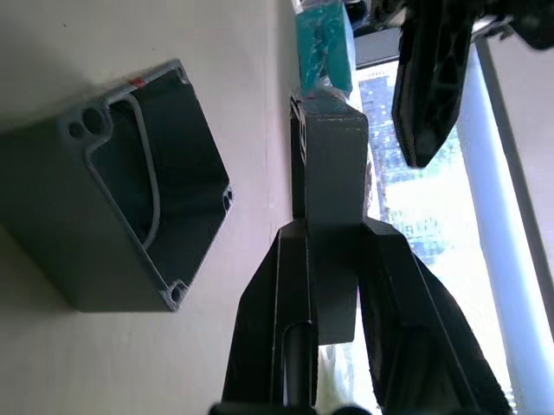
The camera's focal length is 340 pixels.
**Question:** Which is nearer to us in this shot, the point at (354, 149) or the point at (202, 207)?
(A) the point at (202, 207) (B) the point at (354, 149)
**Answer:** B

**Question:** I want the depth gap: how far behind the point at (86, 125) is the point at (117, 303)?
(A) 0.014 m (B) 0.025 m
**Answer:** B

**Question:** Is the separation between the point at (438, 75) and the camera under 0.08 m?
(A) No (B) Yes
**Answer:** A

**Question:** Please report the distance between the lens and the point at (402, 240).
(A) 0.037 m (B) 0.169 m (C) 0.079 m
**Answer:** C

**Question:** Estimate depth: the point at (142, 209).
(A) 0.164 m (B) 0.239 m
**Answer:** A

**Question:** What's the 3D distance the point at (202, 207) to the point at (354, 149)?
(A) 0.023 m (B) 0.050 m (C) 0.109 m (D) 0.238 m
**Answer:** C

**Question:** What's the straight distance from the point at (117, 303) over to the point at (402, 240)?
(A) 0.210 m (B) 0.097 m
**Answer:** B

